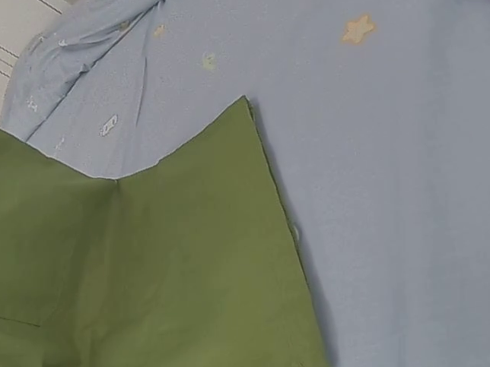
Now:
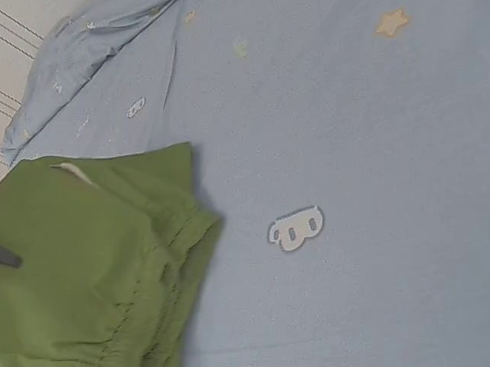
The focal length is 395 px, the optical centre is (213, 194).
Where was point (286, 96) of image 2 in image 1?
[254, 110]
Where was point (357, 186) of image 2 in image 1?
[326, 201]
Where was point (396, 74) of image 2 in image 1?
[361, 83]
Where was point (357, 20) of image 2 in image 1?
[322, 28]
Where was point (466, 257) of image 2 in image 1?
[438, 271]
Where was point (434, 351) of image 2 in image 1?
out of view
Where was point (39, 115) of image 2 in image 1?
[17, 135]
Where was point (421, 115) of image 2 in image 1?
[387, 125]
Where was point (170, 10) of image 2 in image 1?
[140, 24]
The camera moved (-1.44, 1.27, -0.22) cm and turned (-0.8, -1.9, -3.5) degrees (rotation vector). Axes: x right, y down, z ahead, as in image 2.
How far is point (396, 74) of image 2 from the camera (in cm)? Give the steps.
Same point in image 1: (361, 83)
Lens distortion: too large to triangulate
Estimated depth ≈ 29.8 cm
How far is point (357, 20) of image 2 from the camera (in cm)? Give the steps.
Same point in image 1: (322, 28)
Lens distortion: too large to triangulate
Estimated depth ≈ 35.7 cm
